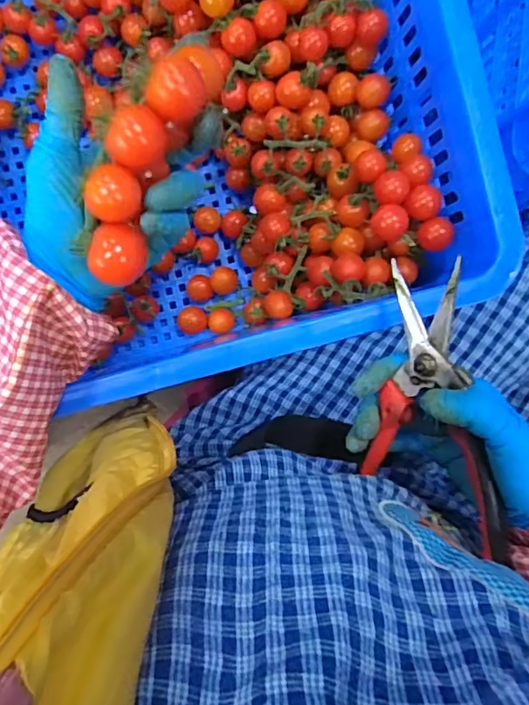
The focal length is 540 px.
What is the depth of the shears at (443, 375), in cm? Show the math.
Edges: (456, 258), (510, 565)
Actual size across the line of sight ≈ 19.2 cm
Size in the image = √((510 − 456)² + (565 − 258)²) = 312 px
Depth = focal length × actual size ÷ size in the image = 540 × 19.2 ÷ 312 = 33.2 cm
